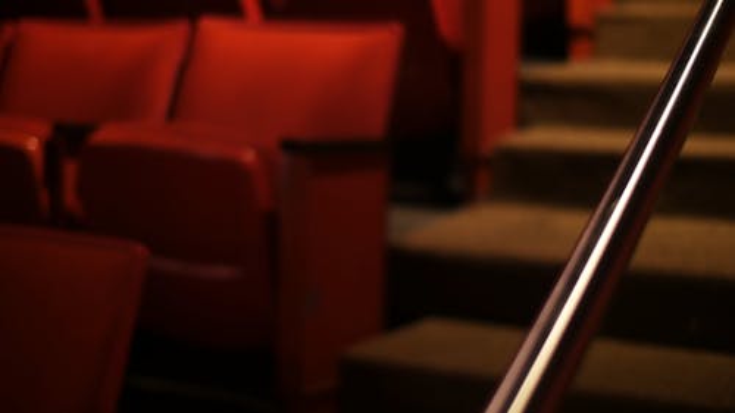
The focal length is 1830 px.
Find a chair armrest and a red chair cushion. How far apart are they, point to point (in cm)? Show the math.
Chair armrest: pixel (330, 257), depth ≈ 388.0 cm
Red chair cushion: pixel (291, 80), depth ≈ 430.0 cm
Difference in the image plane ≈ 41.8 cm
Depth difference = 430.0 − 388.0 = 42.0 cm
Straight-line distance = √(difference in the image plane² + depth difference²) = √(41.8² + 42.0²) = 59.3 cm
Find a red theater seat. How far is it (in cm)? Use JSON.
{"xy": [259, 191], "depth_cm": 378.9}
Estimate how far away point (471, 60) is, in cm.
457.6
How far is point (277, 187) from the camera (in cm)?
382.6
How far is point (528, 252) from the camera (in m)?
3.935
